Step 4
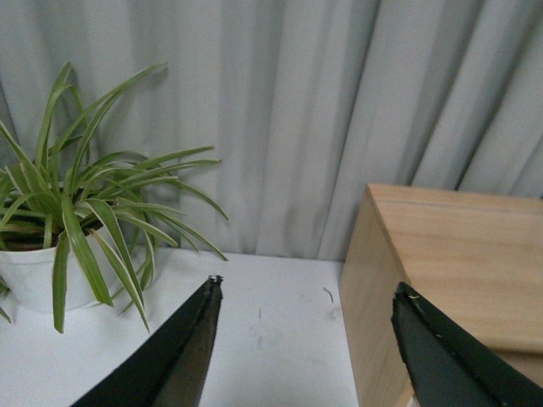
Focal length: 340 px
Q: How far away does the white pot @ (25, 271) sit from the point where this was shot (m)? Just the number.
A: 0.429
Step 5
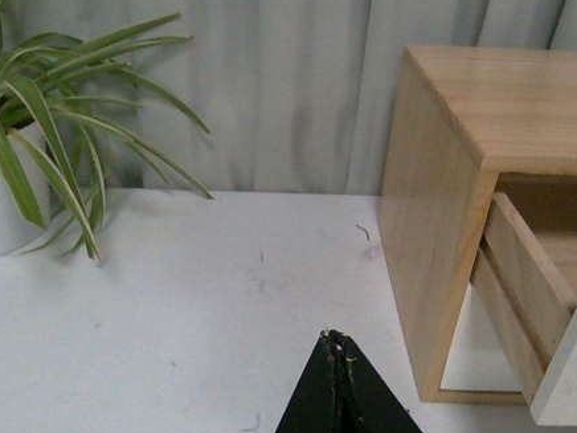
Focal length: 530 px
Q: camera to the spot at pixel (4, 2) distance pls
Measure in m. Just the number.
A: 0.560
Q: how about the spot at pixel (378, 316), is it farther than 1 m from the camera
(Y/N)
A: N
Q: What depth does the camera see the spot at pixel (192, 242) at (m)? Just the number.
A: 0.587
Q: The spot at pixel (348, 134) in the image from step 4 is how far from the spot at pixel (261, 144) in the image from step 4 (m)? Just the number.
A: 0.134
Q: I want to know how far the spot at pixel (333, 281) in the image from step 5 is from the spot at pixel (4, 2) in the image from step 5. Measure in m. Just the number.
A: 0.459
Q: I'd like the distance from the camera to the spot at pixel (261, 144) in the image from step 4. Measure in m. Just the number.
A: 0.537
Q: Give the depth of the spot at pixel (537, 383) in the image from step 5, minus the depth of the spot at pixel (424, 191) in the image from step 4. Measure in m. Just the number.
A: -0.237
